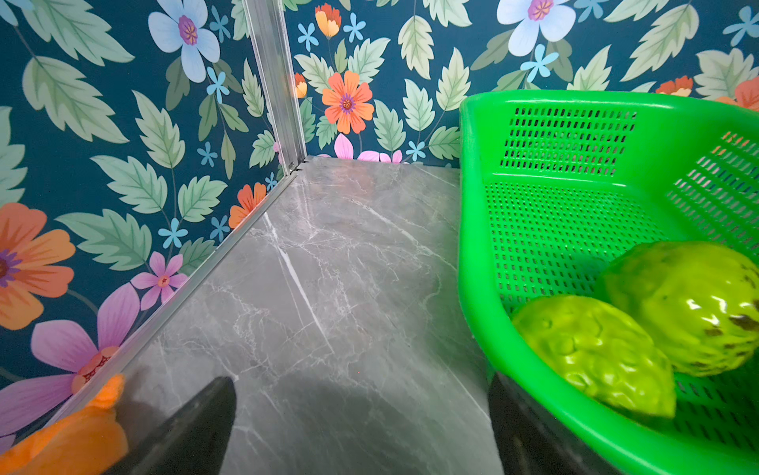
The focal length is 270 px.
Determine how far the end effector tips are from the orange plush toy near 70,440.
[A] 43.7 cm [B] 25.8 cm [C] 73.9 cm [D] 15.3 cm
[D]
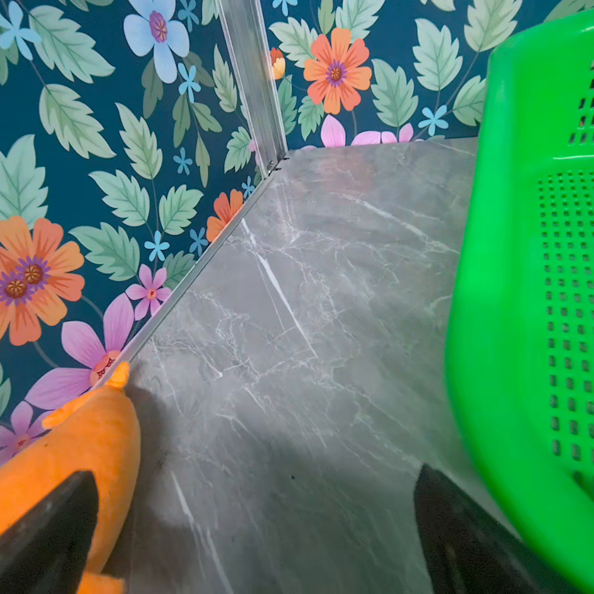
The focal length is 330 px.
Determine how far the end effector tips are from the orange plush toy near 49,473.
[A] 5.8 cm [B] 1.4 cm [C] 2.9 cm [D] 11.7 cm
[D]
